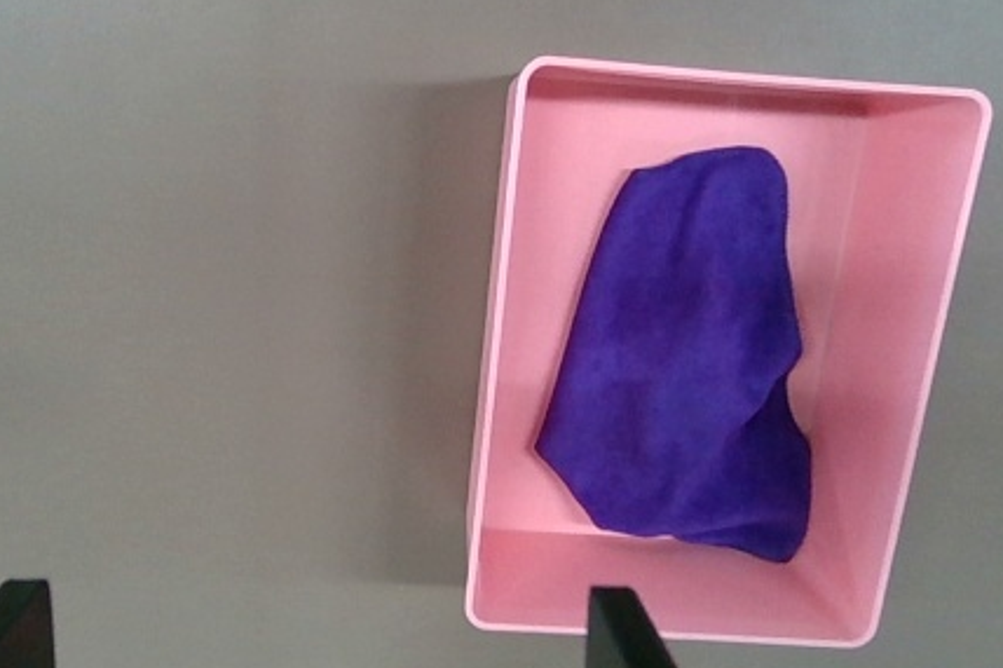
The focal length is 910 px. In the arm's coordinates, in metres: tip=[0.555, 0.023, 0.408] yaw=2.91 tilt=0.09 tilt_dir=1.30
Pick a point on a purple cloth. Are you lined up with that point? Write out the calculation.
Purple cloth: pixel (690, 355)
Going straight down, the gripper lands at: (368, 237)
Offset right in the picture ≈ 0.199 m
Offset up in the picture ≈ -0.072 m
Picture right, in the arm's axes = (cos(yaw), sin(yaw)) = (cos(2.91), sin(2.91)) = (-0.973, 0.230)
Picture up, in the arm's axes = (-sin(yaw), cos(yaw)) = (-0.230, -0.973)
Move = offset right * picture right + offset up * picture up = 0.199 * (-0.973, 0.230) + (-0.072) * (-0.230, -0.973) = (-0.177, 0.116) m
New position = tip + move = (0.555, 0.023) + (-0.177, 0.116) = (0.378, 0.139) m
Distance to move = sqrt((-0.177)^2 + 0.116^2) = 0.212 m
Lined up (within 0.02 m)? 0.212 >= 0.02, so no
